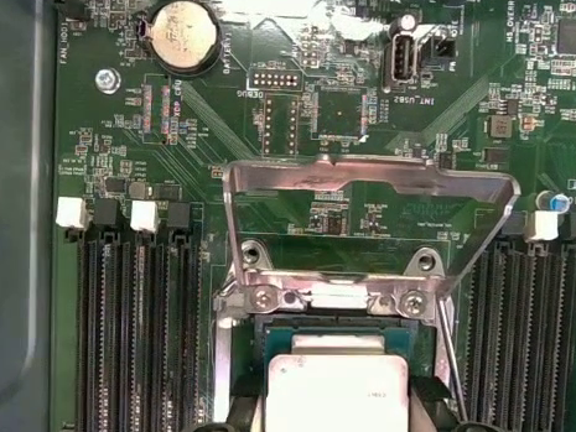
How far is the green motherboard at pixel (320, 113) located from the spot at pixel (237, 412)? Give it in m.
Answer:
Close to 0.090 meters.
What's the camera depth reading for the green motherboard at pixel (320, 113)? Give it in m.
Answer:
Approximately 0.154 meters.
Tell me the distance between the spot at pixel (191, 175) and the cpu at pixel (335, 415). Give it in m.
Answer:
Roughly 0.085 meters in a straight line.
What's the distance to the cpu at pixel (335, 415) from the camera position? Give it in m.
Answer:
About 0.145 meters from the camera.
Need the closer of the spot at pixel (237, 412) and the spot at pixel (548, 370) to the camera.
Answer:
The nearer one is the spot at pixel (237, 412).
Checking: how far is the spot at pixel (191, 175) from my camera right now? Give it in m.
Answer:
About 0.156 meters.
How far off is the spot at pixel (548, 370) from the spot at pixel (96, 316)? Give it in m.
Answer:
My estimate is 0.146 meters.
